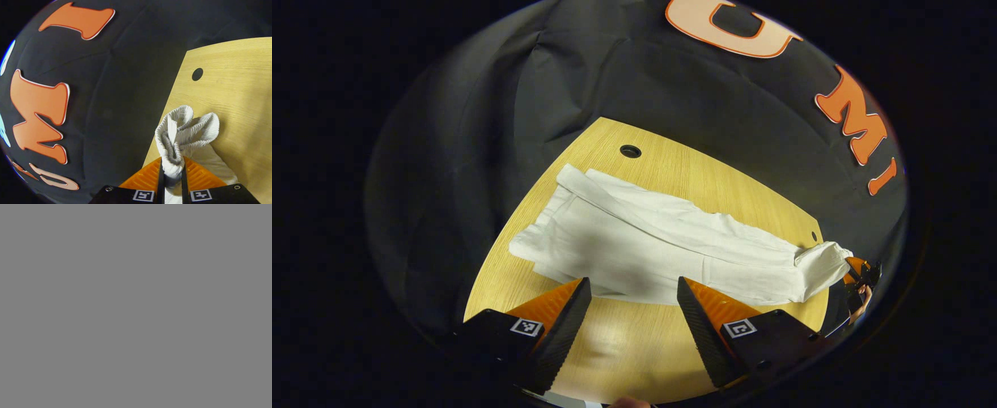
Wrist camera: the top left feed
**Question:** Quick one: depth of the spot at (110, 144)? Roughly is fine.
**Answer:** about 46 cm

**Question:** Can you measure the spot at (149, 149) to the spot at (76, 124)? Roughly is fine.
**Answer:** about 37 cm

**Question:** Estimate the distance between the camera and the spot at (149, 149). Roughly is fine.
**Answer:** about 55 cm

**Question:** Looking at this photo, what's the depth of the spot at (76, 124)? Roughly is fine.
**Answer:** about 39 cm

